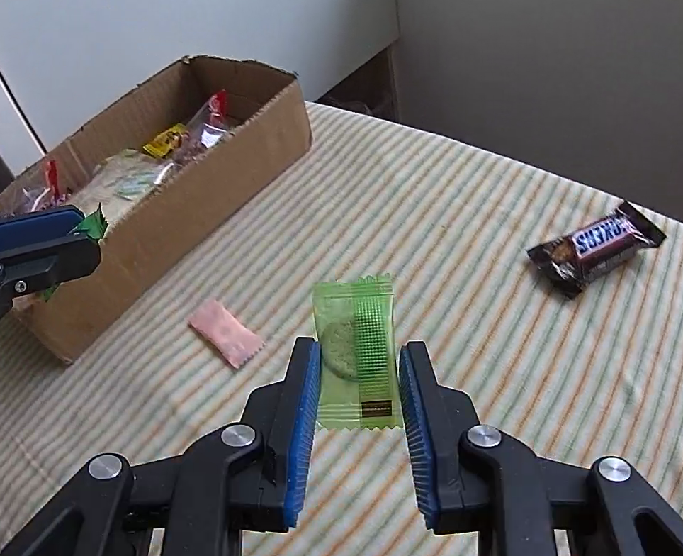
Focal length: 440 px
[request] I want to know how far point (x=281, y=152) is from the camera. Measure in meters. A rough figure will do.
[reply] Roughly 0.31 meters.
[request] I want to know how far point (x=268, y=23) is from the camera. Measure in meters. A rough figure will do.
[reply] Roughly 0.49 meters.
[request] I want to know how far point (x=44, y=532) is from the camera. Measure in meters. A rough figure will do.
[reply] Roughly 0.05 meters.
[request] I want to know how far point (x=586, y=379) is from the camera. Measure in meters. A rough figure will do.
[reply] Roughly 0.20 meters.
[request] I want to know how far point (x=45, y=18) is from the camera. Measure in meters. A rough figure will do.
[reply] Roughly 0.27 meters.
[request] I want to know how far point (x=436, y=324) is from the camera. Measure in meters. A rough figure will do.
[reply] Roughly 0.23 meters.
